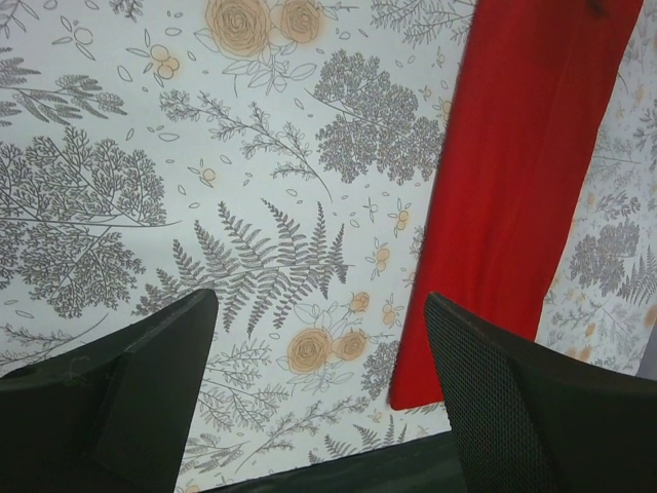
Query: Find the real distance, not the image one, between the surface at (412, 152) and the surface at (51, 231). Roughly is fine.
Result: Approximately 253mm.
Query: How far is the surface at (567, 122) beyond the surface at (412, 152) as seen from the camera? Roughly is fine.
Result: Approximately 70mm.
Query: Looking at this photo, is the surface at (50, 175) or the surface at (577, 138) farther from where the picture was taken?
Result: The surface at (577, 138).
Query: farther from camera: the surface at (51, 231) than the surface at (549, 241)? (Y/N)
Result: N.
Query: What's the depth to the surface at (623, 93)? Roughly is fine.
Result: Approximately 440mm.
